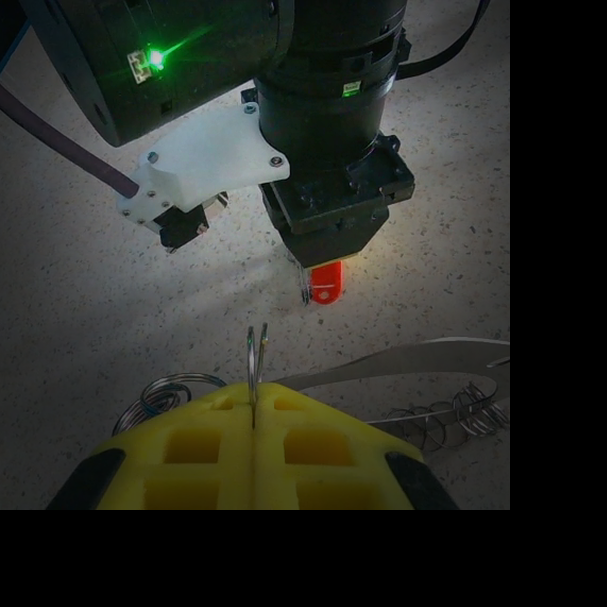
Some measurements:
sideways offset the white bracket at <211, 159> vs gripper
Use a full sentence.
The side offset from the fingertips to the white bracket at <211, 159> works out to 0.8 inches to the left.
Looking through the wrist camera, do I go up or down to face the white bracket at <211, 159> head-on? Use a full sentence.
In the camera picture, the vertical way to aim at the white bracket at <211, 159> is up.
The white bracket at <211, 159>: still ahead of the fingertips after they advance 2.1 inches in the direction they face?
Yes.
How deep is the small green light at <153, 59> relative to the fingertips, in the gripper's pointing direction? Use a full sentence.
The gripper's remaining advance to be level with the small green light at <153, 59> is 1.7 inches.
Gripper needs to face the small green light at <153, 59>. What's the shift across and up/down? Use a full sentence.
The end effector points straight at the small green light at <153, 59> after shifting 1.0 inches to the left and 2.7 inches up.
